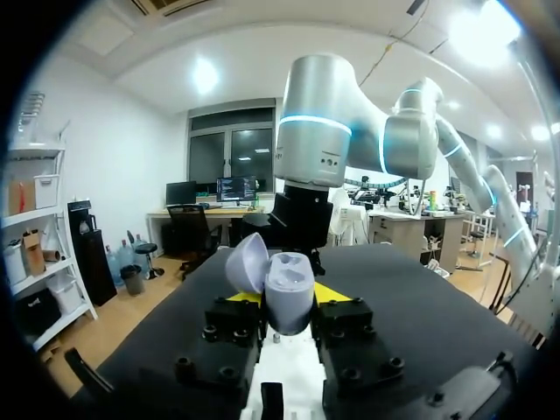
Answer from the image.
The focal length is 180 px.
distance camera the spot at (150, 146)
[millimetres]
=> 2049 millimetres.
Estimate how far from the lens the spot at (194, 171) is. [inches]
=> Estimated at 117.3 inches.
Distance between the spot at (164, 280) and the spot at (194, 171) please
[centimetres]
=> Just about 207.2 centimetres.
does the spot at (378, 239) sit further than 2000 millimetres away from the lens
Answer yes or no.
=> No
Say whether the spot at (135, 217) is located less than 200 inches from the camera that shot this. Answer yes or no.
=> Yes
